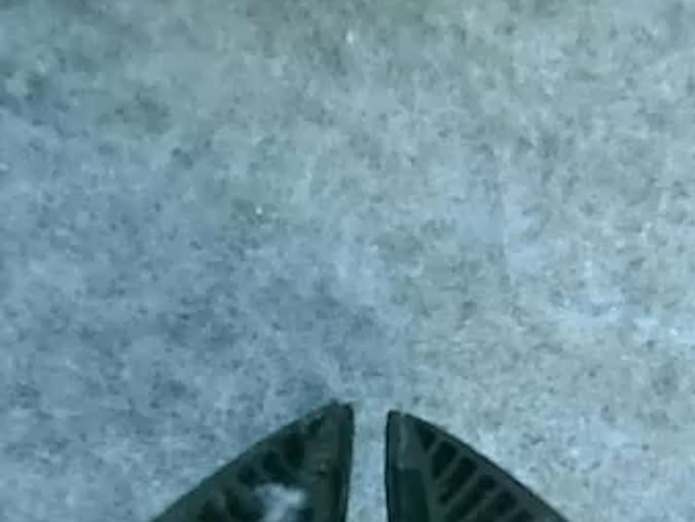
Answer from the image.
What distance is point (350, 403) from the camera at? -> It's 5.2 in away.
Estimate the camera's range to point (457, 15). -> Estimated at 5.5 in.
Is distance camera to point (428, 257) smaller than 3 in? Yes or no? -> no
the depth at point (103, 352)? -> I'd estimate 5.3 in.
